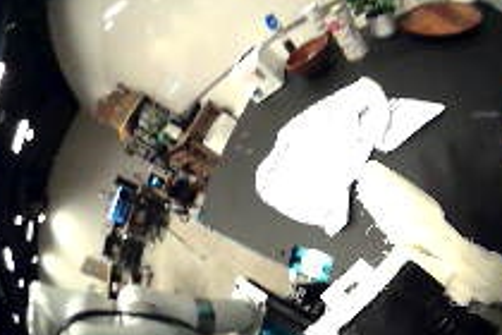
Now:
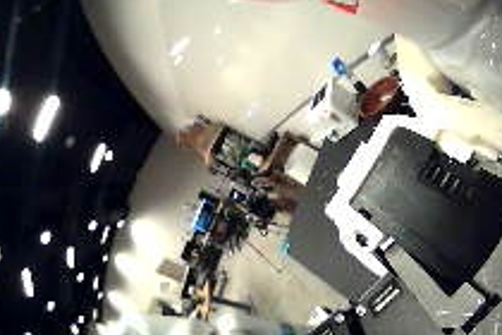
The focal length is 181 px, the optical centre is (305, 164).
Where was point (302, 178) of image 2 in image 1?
[220, 147]
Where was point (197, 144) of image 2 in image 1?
[112, 117]
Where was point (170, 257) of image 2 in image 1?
[92, 254]
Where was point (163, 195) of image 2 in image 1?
[81, 181]
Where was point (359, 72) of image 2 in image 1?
[292, 35]
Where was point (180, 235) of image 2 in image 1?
[100, 229]
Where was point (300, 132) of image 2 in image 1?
[224, 103]
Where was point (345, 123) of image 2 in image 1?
[269, 80]
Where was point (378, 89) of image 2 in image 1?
[306, 50]
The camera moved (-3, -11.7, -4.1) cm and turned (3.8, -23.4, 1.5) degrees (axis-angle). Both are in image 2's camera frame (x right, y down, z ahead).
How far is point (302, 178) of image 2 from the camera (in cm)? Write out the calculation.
Same point in image 1: (220, 147)
Lens distortion: too large to triangulate
Depth ≈ 142.5 cm
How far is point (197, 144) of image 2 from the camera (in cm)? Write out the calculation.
Same point in image 1: (112, 117)
Lens distortion: too large to triangulate
Depth ≈ 214.6 cm
